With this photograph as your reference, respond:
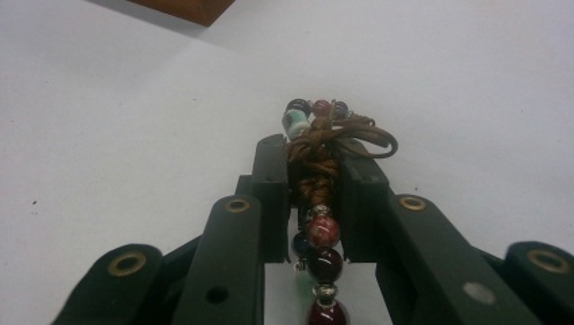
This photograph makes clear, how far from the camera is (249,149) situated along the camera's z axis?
0.487ft

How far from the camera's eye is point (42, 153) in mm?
151

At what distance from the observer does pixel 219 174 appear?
14.2 centimetres

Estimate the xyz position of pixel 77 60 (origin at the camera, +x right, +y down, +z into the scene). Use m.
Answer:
(-0.132, -0.064, 0.184)

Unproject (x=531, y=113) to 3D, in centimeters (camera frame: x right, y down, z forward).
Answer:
(12.9, -2.6, 15.4)

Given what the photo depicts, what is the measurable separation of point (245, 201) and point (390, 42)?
0.156 meters

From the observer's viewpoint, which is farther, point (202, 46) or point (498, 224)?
point (202, 46)

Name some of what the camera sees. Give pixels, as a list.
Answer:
- beaded bracelet [318, 203]

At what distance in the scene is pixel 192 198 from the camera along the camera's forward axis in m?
0.136

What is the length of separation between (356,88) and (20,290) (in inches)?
7.09

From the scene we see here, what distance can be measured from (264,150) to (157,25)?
6.26 inches

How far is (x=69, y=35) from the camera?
0.643ft

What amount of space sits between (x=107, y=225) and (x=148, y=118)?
2.35 inches

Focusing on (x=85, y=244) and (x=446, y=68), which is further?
(x=446, y=68)

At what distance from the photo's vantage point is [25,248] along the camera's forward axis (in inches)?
4.99

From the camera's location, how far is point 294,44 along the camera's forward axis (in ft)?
0.606

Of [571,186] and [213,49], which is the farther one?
[213,49]

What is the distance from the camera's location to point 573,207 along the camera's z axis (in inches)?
5.05
